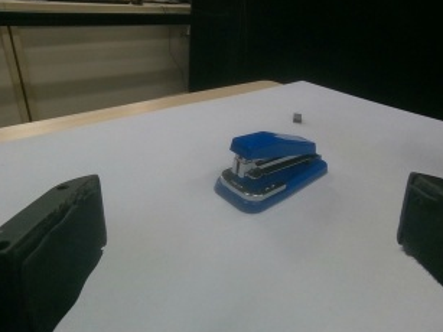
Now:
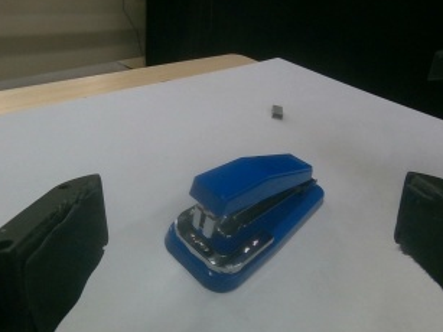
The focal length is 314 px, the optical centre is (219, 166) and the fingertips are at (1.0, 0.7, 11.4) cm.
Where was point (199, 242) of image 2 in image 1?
[236, 184]
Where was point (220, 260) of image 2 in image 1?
[249, 193]
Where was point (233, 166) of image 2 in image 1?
[256, 135]
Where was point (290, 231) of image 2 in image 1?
[300, 184]
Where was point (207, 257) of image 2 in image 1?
[241, 191]
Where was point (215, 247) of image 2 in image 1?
[246, 186]
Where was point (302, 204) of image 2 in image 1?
[309, 169]
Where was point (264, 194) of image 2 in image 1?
[278, 152]
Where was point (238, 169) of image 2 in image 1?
[260, 136]
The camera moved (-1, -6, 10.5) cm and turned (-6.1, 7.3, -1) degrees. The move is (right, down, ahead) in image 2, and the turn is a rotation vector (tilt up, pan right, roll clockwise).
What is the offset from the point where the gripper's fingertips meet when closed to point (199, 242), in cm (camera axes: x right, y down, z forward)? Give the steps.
Same point in image 1: (236, 184)
Lens distortion: small
Corrected for the turn = (236, 184) rotated by (6.1, -7.3, 1) degrees = (196, 150)
Shift in y = 150 - 242 = -92 px
Pixels from centre = 150 - 166 = -16 px
Depth = (focal length * move down - pixels from centre * move ahead) / shift = (314 * (-6) - (-16) * 10.5) / (-92) = (-1884 - (-168)) / (-92) = -1716 / (-92) = 18.7 cm
Right of the camera = (x - centre x) * depth / focal length = (199 - 219) * 18.7 / 314 = -1.2 cm
Down from the camera = (y - centre y) * depth / focal length = (242 - 166) * 18.7 / 314 = 4.5 cm
Offset = (right, down, depth) - fingertips = (-1.2, 4.5, 18.7) - (1.0, 0.7, 11.4) = (-2.2, 3.8, 7.3) cm
Between the fingers? no
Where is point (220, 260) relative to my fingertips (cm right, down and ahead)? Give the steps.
Same point in image 1: (249, 193)
Lens distortion: small
Corrected for the turn = (249, 193) rotated by (6.1, -7.3, 1) degrees = (209, 160)
Shift in y = 160 - 260 = -100 px
Pixels from centre = 160 - 166 = -6 px
Depth = (focal length * move down - pixels from centre * move ahead) / shift = (314 * (-6) - (-6) * 10.5) / (-100) = (-1884 - (-63)) / (-100) = -1821 / (-100) = 18.2 cm
Right of the camera = (x - centre x) * depth / focal length = (220 - 219) * 18.2 / 314 = 0.1 cm
Down from the camera = (y - centre y) * depth / focal length = (260 - 166) * 18.2 / 314 = 5.4 cm
Offset = (right, down, depth) - fingertips = (0.1, 5.4, 18.2) - (1.0, 0.7, 11.4) = (-0.9, 4.7, 6.8) cm
Between the fingers? no
